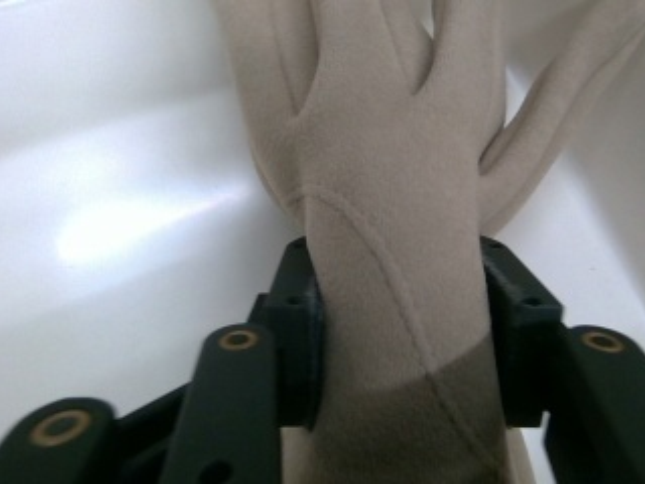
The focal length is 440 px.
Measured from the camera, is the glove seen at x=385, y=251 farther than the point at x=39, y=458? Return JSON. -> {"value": true}
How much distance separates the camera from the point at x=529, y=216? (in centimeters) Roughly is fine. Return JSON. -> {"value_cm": 18}
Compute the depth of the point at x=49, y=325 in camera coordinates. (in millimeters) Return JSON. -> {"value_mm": 141}
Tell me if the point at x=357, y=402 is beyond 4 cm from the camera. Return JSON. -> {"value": true}
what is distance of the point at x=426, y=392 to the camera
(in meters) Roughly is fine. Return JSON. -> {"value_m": 0.07}
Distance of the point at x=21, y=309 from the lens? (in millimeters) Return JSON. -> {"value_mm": 141}
